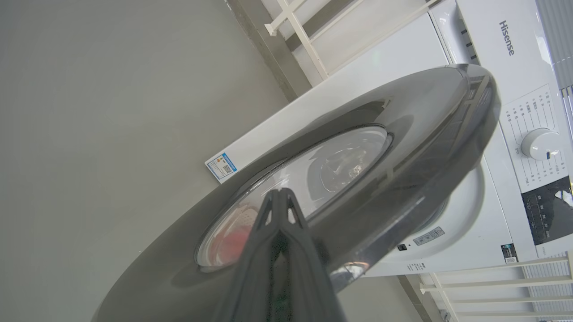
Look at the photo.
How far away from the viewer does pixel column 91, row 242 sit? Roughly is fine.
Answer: 43 cm
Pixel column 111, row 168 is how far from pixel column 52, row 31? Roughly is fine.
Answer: 35 cm
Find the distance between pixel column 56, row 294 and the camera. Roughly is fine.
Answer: 37 cm
